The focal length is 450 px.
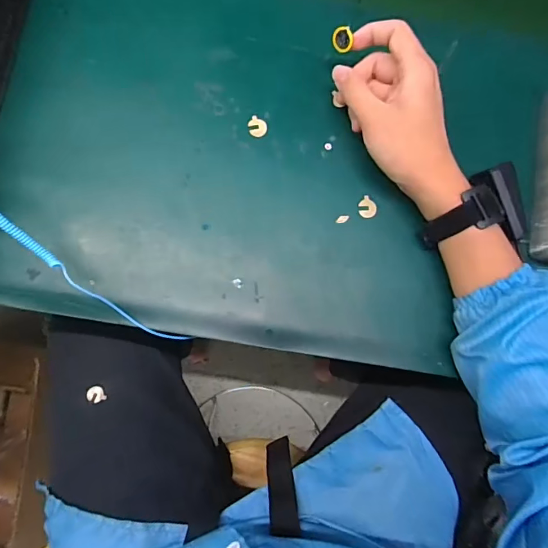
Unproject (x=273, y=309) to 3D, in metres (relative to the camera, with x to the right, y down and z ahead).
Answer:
(0.000, 0.033, 0.418)

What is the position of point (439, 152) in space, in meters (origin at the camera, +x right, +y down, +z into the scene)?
(0.138, -0.102, 0.376)

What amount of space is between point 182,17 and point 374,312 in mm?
343

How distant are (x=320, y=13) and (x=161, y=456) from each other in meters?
0.516

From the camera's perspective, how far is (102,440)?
0.511 m

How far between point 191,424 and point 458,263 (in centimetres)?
39.4

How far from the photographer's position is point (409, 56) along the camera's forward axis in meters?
0.368

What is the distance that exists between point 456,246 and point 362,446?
0.291 m

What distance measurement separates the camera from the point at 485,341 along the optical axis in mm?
369

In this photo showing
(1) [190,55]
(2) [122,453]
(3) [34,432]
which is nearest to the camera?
(1) [190,55]

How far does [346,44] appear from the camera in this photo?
0.399 metres

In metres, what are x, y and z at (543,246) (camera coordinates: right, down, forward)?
(0.250, -0.025, 0.415)

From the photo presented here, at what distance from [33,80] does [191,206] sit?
0.186 m

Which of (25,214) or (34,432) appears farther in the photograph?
(34,432)

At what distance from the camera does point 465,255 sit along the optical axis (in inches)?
15.05

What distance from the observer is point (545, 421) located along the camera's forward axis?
36.0 cm

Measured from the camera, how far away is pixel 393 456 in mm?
533

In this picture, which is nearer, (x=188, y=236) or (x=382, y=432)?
(x=188, y=236)

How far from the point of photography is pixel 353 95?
389 millimetres

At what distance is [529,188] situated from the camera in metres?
0.423

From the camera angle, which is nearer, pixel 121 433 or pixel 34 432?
pixel 121 433

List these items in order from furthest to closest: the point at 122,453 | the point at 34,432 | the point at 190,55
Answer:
the point at 34,432 > the point at 122,453 > the point at 190,55

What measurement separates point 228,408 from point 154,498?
61.9cm
